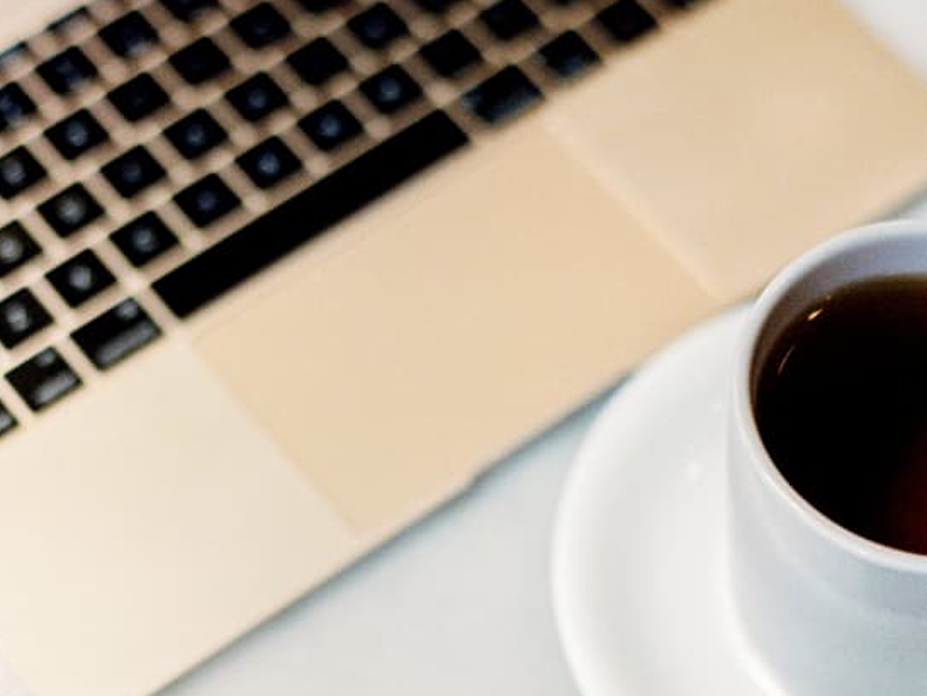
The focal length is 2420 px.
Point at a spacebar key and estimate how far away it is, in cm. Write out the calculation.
Pixel: (308, 213)
Opposite edges: (165, 301), (454, 124)
Size in pixels = √((454 − 165)² + (301 − 124)²) = 339 px
Physical size ≈ 9.1 cm
Distance = focal length × physical size ÷ size in pixels = 2420 × 9.1 ÷ 339 = 65.0 cm
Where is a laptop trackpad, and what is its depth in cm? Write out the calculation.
Pixel: (449, 323)
Opposite edges: (255, 415), (642, 231)
Size in pixels = √((642 − 255)² + (415 − 231)²) = 429 px
Physical size ≈ 11.2 cm
Distance = focal length × physical size ÷ size in pixels = 2420 × 11.2 ÷ 429 = 63.2 cm
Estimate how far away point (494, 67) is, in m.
0.662
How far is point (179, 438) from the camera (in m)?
0.624
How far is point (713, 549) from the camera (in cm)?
59.0
